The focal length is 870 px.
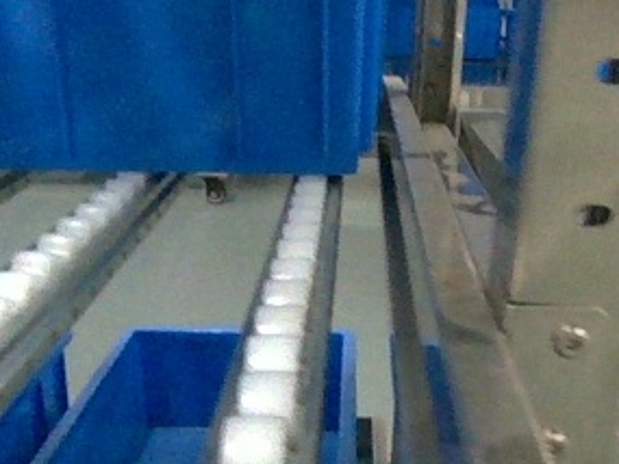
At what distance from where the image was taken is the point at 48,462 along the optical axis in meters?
0.96

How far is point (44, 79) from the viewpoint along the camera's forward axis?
0.69 meters

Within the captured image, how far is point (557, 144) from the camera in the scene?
288mm

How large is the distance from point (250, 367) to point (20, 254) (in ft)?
0.60

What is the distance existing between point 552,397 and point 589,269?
0.183 ft

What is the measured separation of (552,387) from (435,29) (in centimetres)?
67.2

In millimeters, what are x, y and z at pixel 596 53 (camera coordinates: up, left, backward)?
(55, -88, -276)

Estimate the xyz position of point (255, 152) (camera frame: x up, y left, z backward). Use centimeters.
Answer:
(6.0, 4.2, -69.1)

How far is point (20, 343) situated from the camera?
426 mm

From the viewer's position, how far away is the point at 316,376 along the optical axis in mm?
368

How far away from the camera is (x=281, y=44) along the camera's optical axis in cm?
66.2

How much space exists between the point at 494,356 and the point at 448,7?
2.304 ft

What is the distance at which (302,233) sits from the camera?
0.55 m

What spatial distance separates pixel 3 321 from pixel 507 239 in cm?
24.2

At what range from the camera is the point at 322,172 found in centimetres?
69.1

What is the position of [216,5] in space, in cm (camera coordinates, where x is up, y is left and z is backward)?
(16.3, 6.7, -65.7)

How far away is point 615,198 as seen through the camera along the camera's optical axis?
295 millimetres
